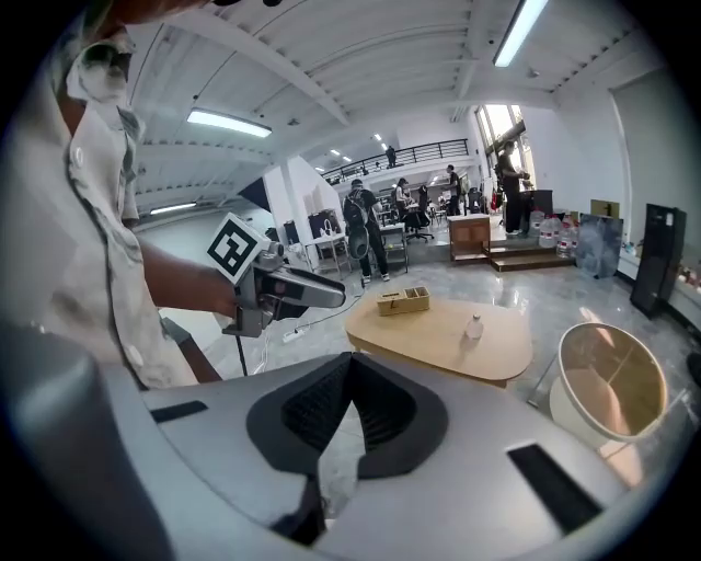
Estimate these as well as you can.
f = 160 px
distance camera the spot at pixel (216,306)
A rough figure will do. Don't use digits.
twenty centimetres

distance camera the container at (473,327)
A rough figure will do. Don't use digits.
sixty-four centimetres

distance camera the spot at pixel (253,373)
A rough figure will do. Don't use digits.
one hundred thirty-one centimetres

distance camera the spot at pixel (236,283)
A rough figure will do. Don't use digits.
seventeen centimetres

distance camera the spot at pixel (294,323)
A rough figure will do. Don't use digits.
two hundred four centimetres

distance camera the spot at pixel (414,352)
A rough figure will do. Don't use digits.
sixty-nine centimetres

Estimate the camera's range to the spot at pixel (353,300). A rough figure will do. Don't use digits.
two hundred thirty-two centimetres

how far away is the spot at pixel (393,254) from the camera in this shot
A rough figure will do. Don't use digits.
three hundred seven centimetres

